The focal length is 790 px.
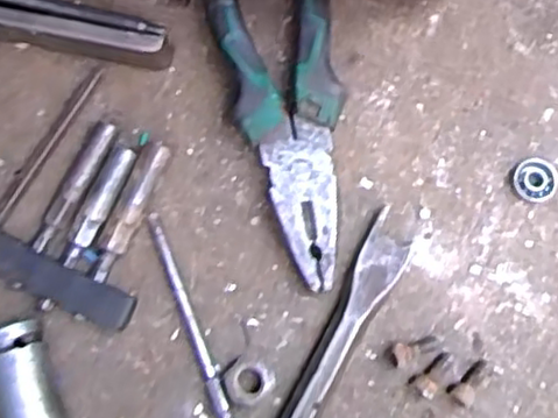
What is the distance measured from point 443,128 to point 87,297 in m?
0.17

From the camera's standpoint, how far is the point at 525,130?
34.8 cm

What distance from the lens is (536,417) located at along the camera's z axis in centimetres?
33.1

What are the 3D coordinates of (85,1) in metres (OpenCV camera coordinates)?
(-0.092, -0.099, 0.374)

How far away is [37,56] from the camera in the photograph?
367mm

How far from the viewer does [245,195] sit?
35.3 centimetres

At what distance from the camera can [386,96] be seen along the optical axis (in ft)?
1.16

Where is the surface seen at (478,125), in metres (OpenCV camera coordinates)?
(0.090, -0.038, 0.350)

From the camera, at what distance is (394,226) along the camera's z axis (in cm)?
34.5

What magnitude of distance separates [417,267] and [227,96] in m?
0.12

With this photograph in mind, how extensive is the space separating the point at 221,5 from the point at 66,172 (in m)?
0.10

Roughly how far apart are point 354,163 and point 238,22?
3.18 inches

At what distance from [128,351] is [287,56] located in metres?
0.15

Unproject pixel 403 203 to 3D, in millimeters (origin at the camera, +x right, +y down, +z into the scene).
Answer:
(55, -3, 346)

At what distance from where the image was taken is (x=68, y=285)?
341mm

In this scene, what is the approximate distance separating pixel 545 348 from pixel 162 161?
18.2 cm

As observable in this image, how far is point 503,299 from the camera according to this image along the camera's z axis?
1.108 feet

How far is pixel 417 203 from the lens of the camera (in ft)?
1.13
